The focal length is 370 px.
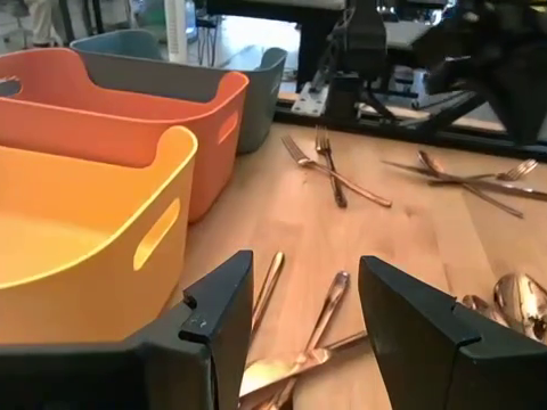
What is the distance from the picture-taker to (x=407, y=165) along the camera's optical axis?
52.1 centimetres

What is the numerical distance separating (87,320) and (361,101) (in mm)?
545

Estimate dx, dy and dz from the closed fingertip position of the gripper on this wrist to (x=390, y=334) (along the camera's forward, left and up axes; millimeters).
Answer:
(-26, -14, -9)

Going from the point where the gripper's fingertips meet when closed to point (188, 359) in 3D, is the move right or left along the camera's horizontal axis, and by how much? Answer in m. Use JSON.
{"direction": "left", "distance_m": 0.024}

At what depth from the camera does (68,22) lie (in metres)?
3.37

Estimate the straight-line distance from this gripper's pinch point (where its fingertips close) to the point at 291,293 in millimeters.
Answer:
205

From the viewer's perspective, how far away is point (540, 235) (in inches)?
15.81

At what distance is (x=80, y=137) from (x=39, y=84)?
0.21m

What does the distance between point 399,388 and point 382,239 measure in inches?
12.10

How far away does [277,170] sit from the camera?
488 millimetres

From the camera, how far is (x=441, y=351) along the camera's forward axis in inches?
2.45

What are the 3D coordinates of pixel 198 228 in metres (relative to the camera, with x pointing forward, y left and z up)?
(0.373, 0.074, -0.023)

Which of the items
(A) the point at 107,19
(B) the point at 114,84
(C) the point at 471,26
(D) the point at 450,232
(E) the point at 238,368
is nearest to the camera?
(E) the point at 238,368

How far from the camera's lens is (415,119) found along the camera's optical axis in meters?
0.60

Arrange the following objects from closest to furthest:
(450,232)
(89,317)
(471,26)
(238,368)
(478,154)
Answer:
(238,368), (89,317), (471,26), (450,232), (478,154)

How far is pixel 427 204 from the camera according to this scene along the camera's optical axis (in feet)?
1.44

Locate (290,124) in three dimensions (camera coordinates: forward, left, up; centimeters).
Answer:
(62.6, -2.9, 13.6)

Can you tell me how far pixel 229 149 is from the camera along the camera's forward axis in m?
0.40

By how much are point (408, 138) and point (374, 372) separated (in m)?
0.44

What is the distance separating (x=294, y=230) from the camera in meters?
0.38

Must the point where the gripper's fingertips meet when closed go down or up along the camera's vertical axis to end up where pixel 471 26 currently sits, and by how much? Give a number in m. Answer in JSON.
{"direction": "up", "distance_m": 0.167}

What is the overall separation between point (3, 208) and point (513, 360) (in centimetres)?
42.0

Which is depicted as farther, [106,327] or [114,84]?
[114,84]

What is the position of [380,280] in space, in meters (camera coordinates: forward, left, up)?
(0.087, -0.026, -0.018)

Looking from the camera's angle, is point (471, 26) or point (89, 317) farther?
point (471, 26)

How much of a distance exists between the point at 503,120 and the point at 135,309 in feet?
1.11
